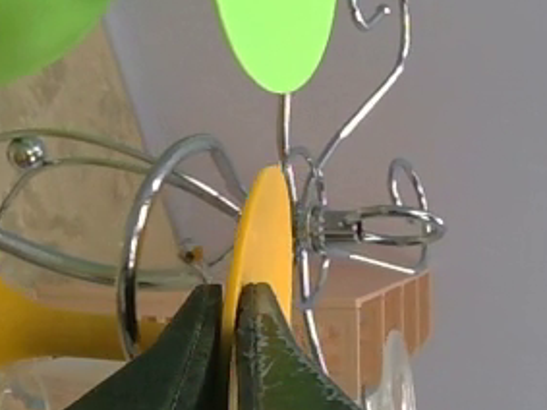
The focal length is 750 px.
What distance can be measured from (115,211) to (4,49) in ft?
1.695

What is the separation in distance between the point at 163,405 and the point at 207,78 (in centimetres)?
68.8

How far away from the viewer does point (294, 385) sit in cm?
9.5

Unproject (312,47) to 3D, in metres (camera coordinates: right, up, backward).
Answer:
(0.011, 0.045, -0.215)

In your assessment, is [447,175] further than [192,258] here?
No

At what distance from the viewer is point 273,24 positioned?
0.645 feet

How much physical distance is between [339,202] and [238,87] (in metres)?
0.163

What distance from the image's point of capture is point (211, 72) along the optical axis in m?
0.751

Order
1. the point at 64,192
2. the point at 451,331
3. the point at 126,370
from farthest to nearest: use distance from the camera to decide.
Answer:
the point at 451,331
the point at 64,192
the point at 126,370

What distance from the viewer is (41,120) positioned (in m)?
0.630

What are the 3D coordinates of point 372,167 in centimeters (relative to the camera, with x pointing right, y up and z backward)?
(10.1, 3.9, -76.8)

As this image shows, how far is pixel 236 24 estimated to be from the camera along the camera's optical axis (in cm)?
17.7

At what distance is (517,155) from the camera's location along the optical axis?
0.716 meters

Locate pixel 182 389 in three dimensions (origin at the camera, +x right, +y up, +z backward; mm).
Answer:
(-11, -23, -93)

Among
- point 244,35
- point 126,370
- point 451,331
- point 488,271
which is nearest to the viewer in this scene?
point 126,370

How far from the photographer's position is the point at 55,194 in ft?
2.126

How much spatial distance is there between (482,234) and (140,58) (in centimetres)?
39.6

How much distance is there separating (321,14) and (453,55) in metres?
0.485

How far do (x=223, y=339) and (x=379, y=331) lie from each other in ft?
1.600

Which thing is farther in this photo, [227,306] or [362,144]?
[362,144]

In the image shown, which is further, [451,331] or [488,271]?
[451,331]

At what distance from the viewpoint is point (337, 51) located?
2.306 feet

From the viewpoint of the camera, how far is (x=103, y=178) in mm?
716
